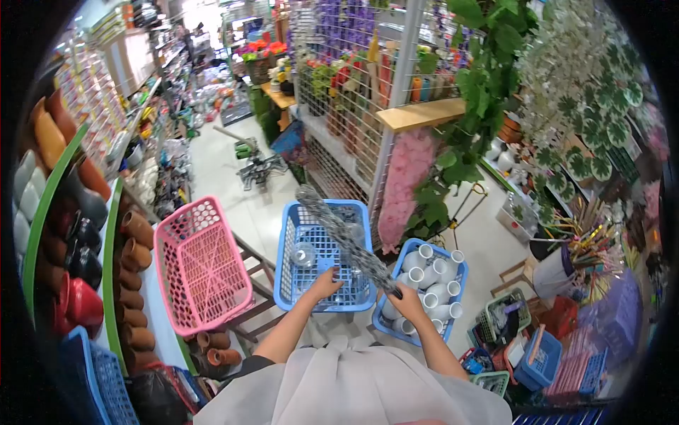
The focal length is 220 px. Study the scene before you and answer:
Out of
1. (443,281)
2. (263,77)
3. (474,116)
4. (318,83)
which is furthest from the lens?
(263,77)

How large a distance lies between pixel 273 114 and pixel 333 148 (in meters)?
1.226

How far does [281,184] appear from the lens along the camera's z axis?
6.496 feet

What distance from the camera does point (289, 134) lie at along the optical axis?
1365mm

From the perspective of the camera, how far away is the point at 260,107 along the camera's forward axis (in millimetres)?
2213

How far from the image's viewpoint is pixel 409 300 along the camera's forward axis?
0.501 metres

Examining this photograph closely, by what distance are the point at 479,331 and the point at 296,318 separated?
1.393 m

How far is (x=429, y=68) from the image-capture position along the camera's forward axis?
546 millimetres

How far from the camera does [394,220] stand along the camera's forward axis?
2.834 ft

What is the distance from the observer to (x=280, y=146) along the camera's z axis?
140.1 centimetres

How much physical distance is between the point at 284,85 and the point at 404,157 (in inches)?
57.00

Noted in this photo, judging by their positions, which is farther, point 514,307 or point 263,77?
point 263,77

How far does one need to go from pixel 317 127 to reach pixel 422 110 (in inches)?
31.36

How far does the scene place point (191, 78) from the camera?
290.7 cm

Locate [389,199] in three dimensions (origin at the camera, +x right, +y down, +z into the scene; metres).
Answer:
(0.169, -0.043, 0.796)

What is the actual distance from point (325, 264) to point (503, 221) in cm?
180.5

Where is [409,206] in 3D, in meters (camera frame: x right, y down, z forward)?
(0.251, -0.014, 0.809)

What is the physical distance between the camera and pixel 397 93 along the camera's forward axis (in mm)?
513

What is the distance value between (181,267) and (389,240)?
0.906m

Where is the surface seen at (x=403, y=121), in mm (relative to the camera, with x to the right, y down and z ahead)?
(151, -229, 511)

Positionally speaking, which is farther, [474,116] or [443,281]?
[443,281]

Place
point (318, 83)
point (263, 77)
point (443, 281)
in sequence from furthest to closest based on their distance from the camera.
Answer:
1. point (263, 77)
2. point (318, 83)
3. point (443, 281)

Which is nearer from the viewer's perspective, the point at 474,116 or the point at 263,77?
the point at 474,116
